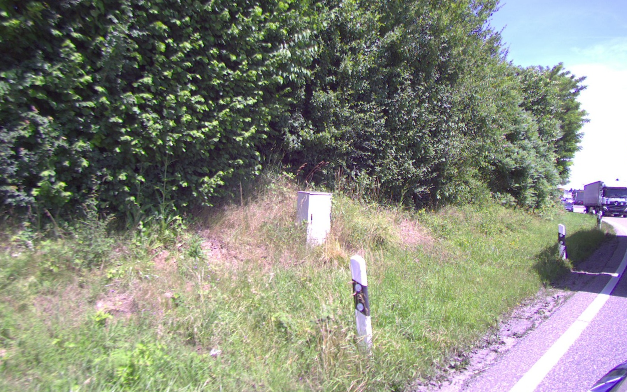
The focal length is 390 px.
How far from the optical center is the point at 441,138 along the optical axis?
1160 centimetres

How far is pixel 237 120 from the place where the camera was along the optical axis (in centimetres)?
654

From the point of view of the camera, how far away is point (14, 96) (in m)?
4.00

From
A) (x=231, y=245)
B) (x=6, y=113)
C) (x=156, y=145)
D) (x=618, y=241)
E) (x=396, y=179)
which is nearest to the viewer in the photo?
(x=6, y=113)

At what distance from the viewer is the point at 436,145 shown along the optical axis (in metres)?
11.5

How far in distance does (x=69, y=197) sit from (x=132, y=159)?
0.89 metres

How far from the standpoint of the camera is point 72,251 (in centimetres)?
415

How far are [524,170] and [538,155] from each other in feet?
5.64

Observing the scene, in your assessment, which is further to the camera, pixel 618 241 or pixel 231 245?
pixel 618 241

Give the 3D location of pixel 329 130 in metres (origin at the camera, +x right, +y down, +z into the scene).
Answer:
(0.37, -1.43, 8.89)

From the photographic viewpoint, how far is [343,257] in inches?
269

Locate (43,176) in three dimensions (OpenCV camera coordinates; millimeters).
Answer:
(-3341, -228, 4580)

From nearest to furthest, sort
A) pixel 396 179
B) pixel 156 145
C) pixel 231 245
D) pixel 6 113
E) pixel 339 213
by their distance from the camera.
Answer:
1. pixel 6 113
2. pixel 156 145
3. pixel 231 245
4. pixel 339 213
5. pixel 396 179

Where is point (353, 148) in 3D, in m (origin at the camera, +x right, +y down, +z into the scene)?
(0.98, -1.16, 9.79)

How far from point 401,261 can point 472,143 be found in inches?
300

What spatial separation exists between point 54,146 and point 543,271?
843 cm

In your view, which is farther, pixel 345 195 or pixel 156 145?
pixel 345 195

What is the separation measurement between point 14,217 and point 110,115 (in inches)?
64.8

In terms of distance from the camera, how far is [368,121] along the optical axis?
9.94 metres

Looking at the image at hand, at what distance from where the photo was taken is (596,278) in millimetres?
7948

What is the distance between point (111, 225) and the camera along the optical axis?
4.98m

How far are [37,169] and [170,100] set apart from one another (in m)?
1.74

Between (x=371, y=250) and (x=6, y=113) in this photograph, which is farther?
(x=371, y=250)
